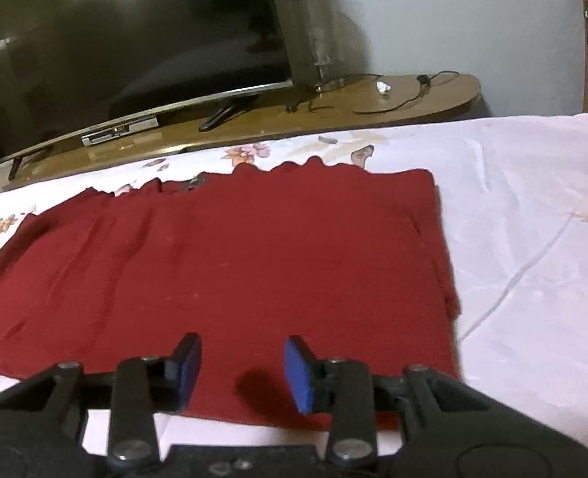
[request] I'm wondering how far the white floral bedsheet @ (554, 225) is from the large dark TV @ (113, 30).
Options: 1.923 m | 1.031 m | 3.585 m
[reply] 1.031 m
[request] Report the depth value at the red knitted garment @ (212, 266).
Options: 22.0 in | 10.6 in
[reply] 10.6 in
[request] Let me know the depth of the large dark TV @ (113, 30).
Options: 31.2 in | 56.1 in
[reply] 31.2 in
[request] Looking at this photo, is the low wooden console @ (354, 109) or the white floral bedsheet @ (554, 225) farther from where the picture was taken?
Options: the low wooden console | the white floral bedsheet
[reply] the low wooden console
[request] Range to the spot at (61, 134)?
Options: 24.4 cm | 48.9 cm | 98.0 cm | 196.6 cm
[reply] 98.0 cm
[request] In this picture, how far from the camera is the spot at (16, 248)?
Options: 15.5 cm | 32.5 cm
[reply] 32.5 cm
